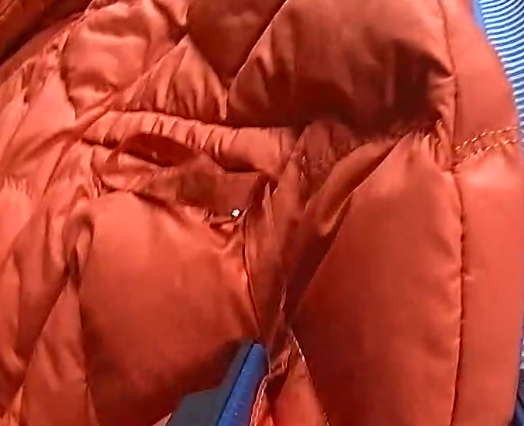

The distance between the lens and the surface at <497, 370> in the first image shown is 7.9 cm.
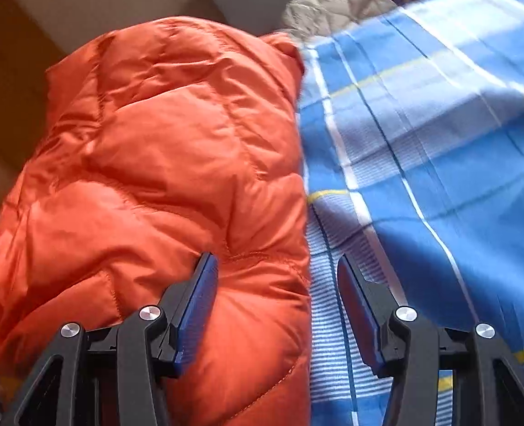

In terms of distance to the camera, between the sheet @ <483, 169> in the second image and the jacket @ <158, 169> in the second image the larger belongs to the sheet.
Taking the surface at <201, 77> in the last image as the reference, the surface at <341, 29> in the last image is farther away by 48.4 cm.
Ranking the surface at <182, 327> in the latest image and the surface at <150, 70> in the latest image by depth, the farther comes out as the surface at <150, 70> in the latest image.
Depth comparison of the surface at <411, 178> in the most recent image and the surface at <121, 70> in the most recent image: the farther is the surface at <411, 178> in the most recent image.
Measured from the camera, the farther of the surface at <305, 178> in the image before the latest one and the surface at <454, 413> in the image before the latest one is the surface at <305, 178> in the image before the latest one.
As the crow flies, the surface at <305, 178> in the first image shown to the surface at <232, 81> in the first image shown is 6.1 cm.
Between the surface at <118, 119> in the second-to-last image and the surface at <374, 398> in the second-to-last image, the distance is 15.4 cm.
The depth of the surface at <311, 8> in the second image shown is 61.7 cm.
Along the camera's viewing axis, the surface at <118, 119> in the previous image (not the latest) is 19.3 cm out.
